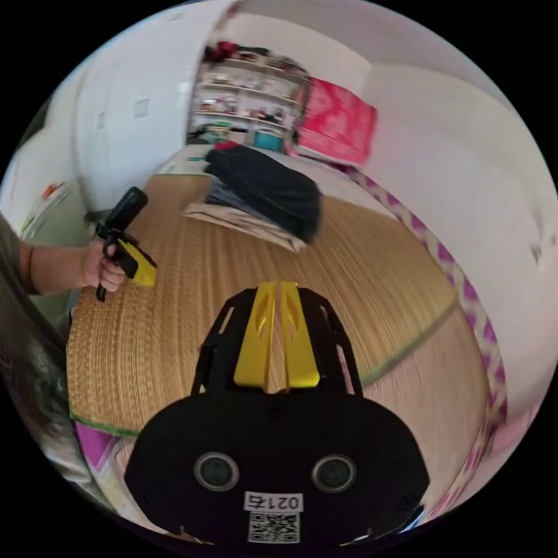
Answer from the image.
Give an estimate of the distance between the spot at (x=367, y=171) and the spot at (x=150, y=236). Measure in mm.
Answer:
3773
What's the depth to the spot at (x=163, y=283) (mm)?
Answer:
464
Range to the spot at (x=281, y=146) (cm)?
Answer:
268.9
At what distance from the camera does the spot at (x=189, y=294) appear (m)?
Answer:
0.473
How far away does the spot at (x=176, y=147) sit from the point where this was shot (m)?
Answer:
1.692
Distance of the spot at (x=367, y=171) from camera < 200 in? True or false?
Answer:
True
